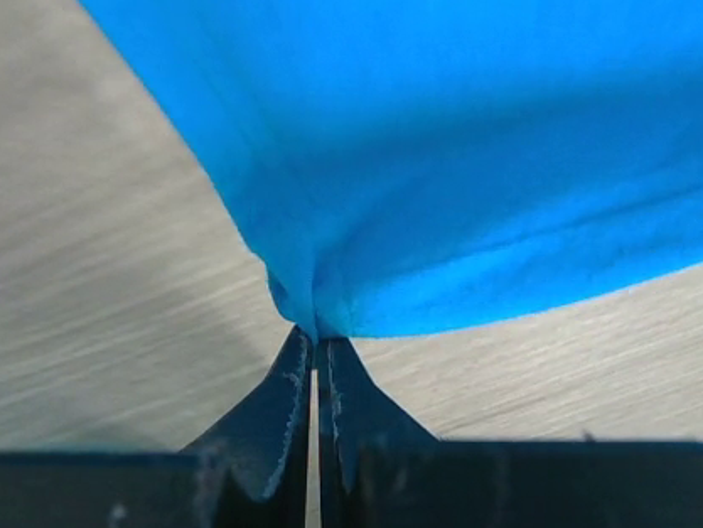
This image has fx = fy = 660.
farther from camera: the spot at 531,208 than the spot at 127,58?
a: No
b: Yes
b
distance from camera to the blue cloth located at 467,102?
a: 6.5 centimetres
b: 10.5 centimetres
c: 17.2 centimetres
c
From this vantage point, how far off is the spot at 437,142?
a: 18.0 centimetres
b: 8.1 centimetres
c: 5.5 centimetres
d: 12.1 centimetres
a
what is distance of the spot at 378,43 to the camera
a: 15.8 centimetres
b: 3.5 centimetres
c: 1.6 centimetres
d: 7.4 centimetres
a
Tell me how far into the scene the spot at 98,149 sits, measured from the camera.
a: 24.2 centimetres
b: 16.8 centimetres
b
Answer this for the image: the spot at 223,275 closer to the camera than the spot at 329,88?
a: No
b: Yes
a
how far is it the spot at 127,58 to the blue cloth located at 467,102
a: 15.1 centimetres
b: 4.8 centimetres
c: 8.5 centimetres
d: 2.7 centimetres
c
